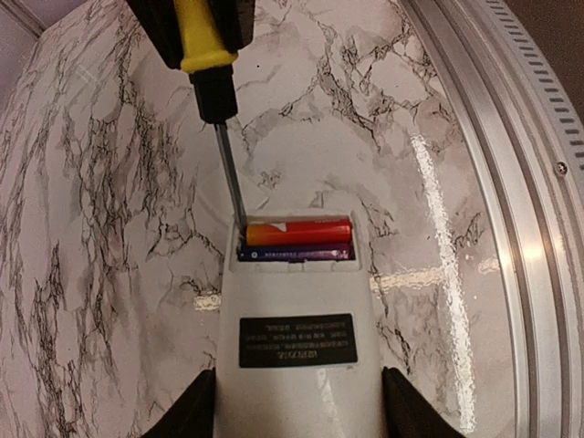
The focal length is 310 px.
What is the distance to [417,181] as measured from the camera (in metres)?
0.197

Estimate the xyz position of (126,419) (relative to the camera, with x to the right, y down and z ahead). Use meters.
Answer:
(-0.140, 0.158, 0.192)

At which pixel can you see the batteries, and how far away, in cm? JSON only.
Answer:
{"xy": [298, 232], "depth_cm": 12.1}

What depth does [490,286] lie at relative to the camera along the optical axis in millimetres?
169

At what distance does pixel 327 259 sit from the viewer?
11.4cm

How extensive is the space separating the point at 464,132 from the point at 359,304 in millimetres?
172

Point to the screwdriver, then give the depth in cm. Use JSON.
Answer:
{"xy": [205, 36], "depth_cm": 7.5}

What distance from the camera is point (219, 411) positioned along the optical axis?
79 mm

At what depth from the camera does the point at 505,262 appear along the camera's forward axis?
170 millimetres

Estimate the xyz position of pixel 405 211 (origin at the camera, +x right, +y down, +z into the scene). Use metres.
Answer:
(0.071, -0.009, 0.194)

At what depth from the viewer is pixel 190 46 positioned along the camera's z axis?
0.076 metres

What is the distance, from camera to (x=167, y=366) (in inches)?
7.79

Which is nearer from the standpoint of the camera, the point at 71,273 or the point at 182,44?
the point at 182,44

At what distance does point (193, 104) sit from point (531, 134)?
11.37 inches

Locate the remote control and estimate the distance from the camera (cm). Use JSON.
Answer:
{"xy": [294, 294], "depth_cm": 10.1}

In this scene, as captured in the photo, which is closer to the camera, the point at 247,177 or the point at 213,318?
the point at 213,318

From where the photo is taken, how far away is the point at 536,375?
14.5 centimetres

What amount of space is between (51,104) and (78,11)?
1.007 ft

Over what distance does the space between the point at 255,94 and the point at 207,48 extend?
0.582 feet
